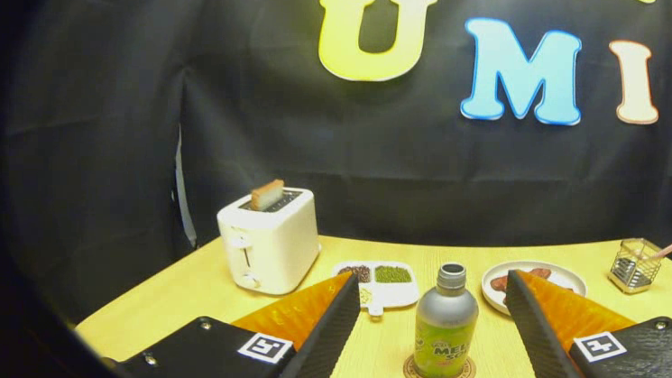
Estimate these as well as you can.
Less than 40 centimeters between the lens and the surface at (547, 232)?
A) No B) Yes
A) No
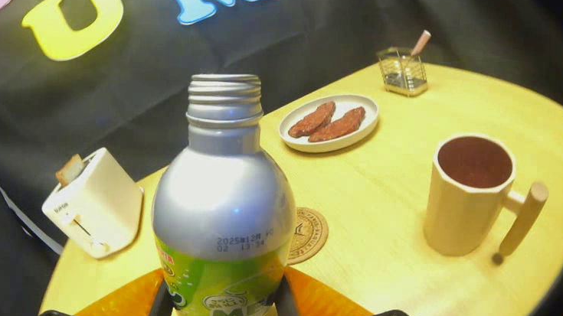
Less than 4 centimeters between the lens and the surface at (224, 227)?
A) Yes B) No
B) No
